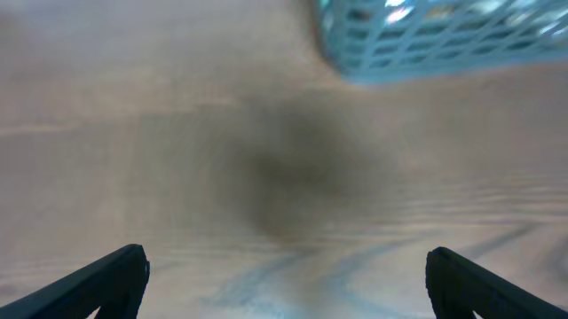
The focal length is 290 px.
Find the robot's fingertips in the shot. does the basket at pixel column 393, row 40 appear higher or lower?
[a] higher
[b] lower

a

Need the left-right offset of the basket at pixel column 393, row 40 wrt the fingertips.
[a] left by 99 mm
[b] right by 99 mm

b

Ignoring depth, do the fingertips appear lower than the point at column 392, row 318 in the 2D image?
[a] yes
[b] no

b

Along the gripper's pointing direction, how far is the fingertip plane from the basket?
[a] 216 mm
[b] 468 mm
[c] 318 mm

a

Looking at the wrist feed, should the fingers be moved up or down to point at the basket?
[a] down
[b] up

b

